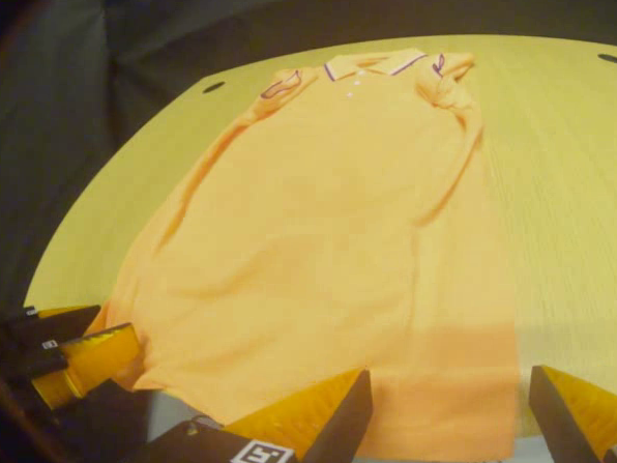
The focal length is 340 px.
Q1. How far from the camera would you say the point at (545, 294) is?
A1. It's 6.0 inches away.

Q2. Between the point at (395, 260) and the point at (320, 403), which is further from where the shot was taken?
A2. The point at (395, 260) is the more distant one.

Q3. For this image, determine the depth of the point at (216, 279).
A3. Depth: 9.6 inches.

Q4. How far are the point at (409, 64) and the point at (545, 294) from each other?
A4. About 17.6 inches apart.

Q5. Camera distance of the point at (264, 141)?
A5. Depth: 14.8 inches.

